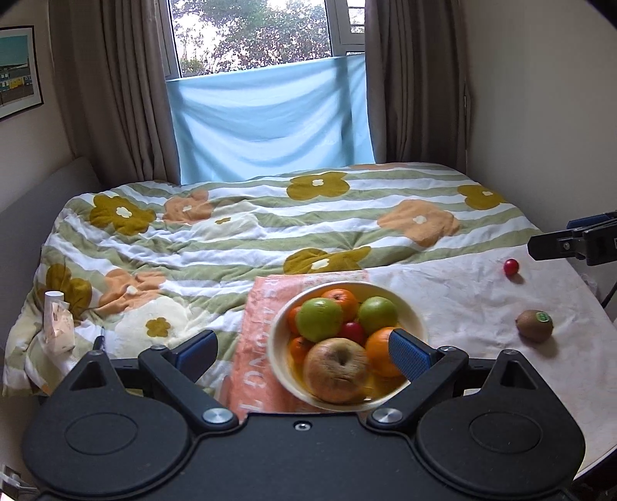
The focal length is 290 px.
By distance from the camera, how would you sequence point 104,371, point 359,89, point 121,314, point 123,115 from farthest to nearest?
point 359,89
point 123,115
point 121,314
point 104,371

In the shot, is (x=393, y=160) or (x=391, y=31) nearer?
(x=391, y=31)

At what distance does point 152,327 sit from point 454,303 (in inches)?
26.37

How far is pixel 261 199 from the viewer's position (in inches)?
44.37

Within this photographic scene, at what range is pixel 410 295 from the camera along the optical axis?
1.376 feet

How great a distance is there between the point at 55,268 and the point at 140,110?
0.915 meters

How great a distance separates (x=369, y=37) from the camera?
1046mm

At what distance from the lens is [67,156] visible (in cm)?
109.2

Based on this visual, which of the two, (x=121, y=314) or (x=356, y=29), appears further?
(x=356, y=29)

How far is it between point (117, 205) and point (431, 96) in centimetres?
163.9

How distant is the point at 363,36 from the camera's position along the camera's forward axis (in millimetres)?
1164

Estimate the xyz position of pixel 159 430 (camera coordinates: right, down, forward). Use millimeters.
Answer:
(-32, 37, 52)

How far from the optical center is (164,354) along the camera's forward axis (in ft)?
0.322

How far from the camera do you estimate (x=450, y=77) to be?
1130 millimetres

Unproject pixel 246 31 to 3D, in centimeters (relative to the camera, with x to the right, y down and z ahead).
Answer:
(-29.8, -126.5, 112.6)

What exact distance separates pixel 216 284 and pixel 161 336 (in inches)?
9.06

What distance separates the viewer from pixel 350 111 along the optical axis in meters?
1.441

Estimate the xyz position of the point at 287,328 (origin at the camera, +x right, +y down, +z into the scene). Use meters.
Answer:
(-0.020, 0.081, 0.379)

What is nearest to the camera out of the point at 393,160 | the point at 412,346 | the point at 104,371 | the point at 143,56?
the point at 104,371

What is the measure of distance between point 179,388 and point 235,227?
3.217 ft

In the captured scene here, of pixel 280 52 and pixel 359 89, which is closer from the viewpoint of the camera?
pixel 280 52

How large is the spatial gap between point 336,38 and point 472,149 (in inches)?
37.78

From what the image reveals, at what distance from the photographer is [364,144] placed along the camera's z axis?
5.126 feet
